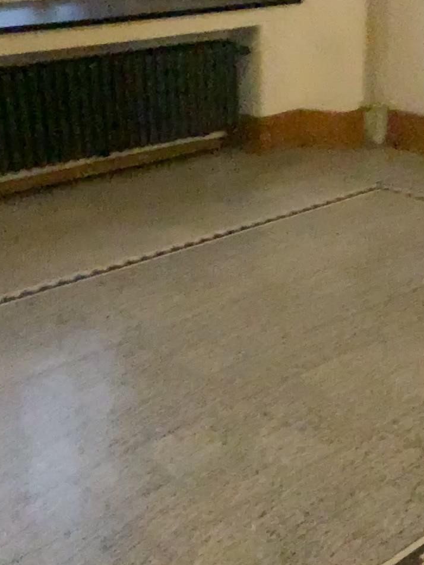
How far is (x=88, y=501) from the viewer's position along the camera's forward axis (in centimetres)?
247

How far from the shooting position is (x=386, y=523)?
2.32 meters

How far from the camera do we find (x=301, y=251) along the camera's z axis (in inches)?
162

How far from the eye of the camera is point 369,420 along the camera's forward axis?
9.13ft

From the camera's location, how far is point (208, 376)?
3085 millimetres

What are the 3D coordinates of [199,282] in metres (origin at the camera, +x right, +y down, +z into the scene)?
(-0.05, 0.00, 3.83)

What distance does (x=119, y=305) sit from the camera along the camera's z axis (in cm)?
365

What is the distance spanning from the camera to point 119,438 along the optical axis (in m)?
2.75

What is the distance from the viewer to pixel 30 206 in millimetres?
4814

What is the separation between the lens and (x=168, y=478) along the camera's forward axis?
8.35ft
